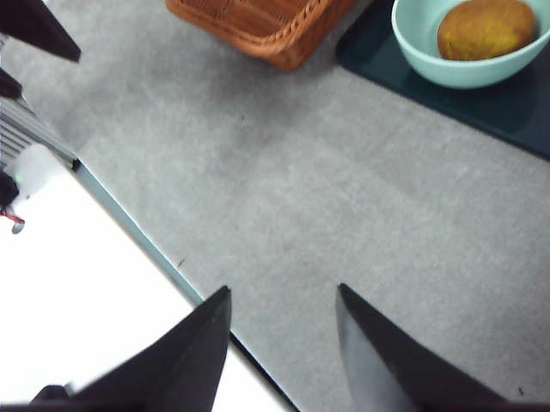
Question: Check the photo: how much farther is the spot at pixel (134, 155) than the spot at pixel (29, 384)? I need it in inches. Round it.
Answer: 3 inches

Question: Depth to the spot at pixel (182, 251), please. I need it in inches. Round it.
Answer: 14 inches

Question: Please give distance of the spot at pixel (339, 275) from the spot at pixel (29, 384). I need it in inches. Round it.
Answer: 12 inches

Question: How do the spot at pixel (350, 45) and the spot at pixel (339, 275) compare, which is closer to the camera?
Answer: the spot at pixel (339, 275)

